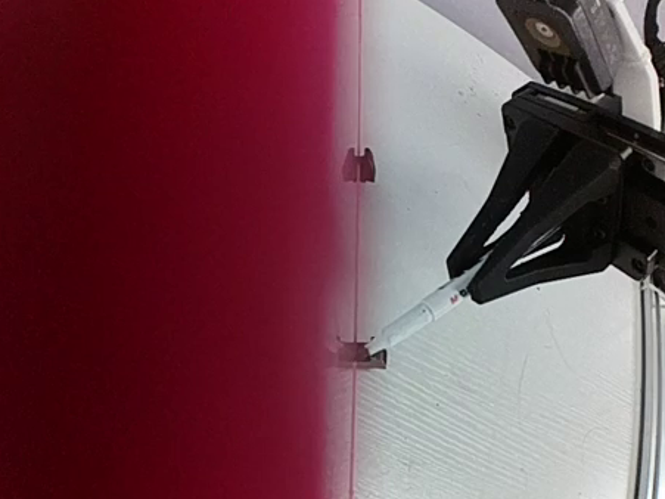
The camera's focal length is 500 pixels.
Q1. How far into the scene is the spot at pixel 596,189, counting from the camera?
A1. Approximately 18.2cm.

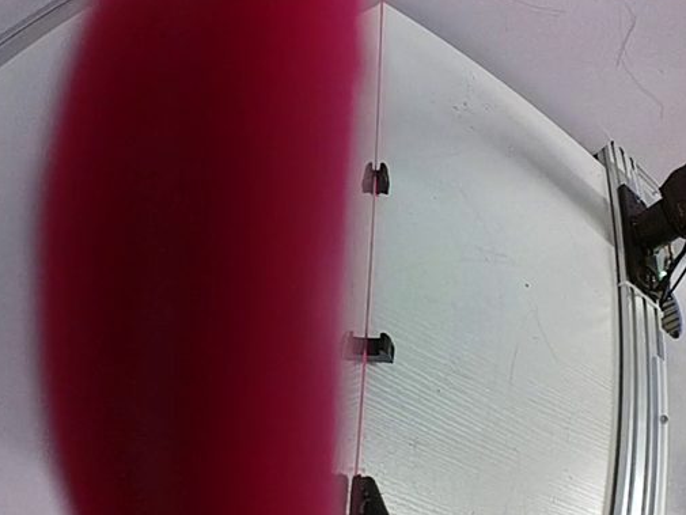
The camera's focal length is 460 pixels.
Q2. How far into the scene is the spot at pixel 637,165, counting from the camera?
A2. Approximately 70.2cm.

